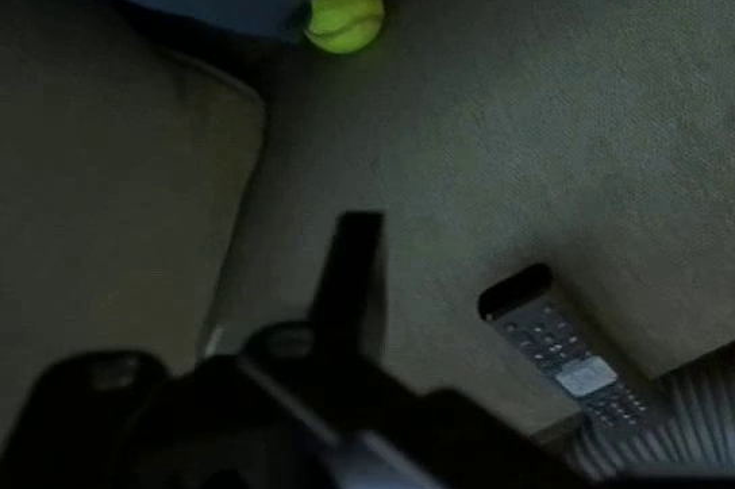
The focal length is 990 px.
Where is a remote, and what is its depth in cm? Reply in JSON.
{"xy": [574, 357], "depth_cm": 62.2}
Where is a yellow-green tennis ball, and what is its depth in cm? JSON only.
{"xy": [345, 12], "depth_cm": 70.9}
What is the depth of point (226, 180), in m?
0.702
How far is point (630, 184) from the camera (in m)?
0.619
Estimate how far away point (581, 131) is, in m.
0.629
